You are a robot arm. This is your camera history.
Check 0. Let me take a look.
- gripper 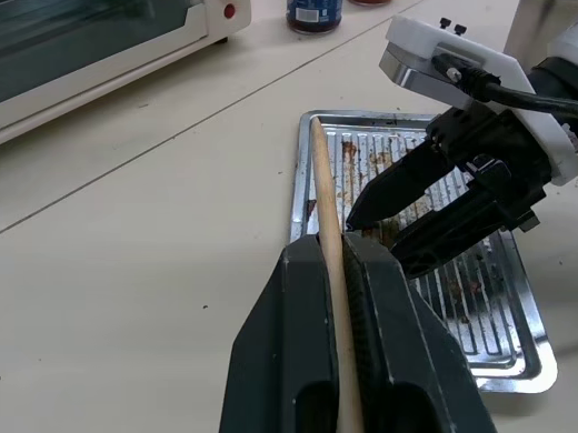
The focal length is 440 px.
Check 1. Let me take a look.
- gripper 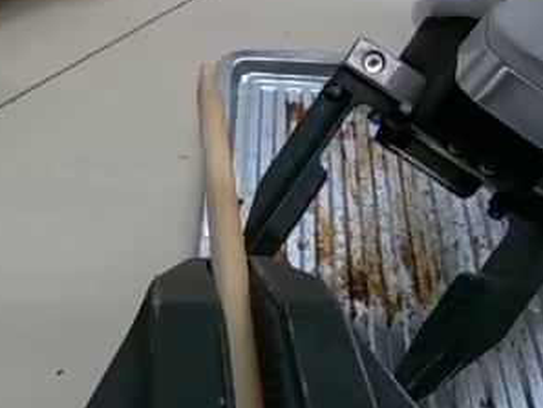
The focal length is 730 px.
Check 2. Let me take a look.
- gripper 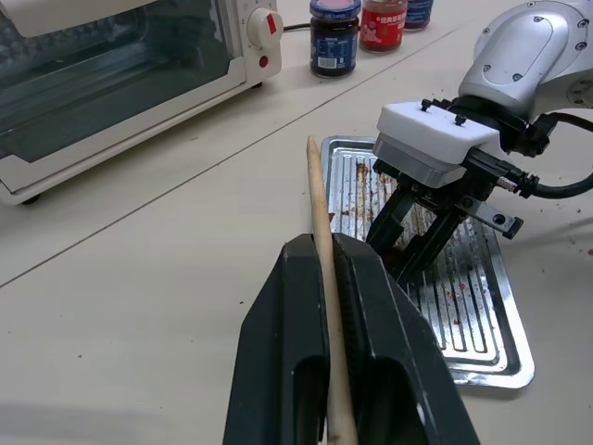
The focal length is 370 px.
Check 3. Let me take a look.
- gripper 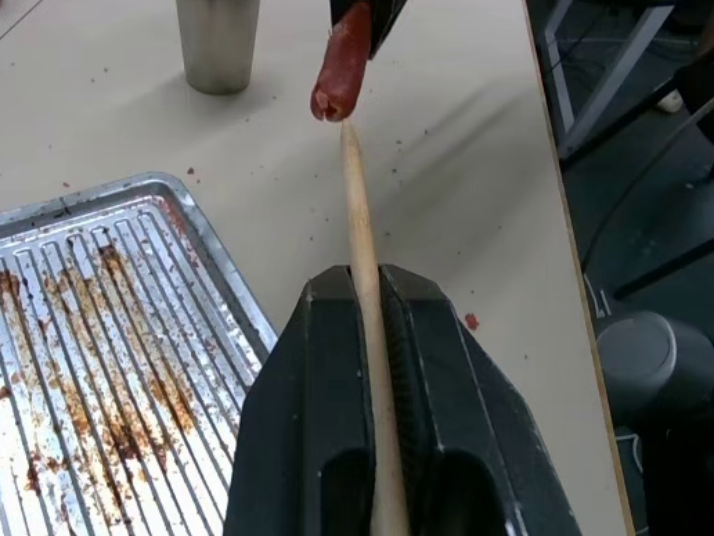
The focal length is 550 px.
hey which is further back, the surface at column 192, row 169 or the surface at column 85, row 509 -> the surface at column 192, row 169
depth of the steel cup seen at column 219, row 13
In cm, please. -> approximately 32.4cm
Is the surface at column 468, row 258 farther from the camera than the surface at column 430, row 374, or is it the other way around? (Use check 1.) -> the surface at column 468, row 258
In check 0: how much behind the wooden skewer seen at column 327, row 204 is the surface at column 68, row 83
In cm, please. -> approximately 21.1cm
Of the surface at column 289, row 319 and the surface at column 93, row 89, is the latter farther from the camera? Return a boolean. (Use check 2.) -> true
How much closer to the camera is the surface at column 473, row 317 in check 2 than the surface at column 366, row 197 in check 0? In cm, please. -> 3.8cm
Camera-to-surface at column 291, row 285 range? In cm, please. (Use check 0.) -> approximately 7.2cm
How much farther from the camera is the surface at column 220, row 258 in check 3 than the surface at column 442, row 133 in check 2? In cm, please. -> 10.0cm
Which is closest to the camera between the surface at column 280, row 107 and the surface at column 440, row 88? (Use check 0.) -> the surface at column 440, row 88
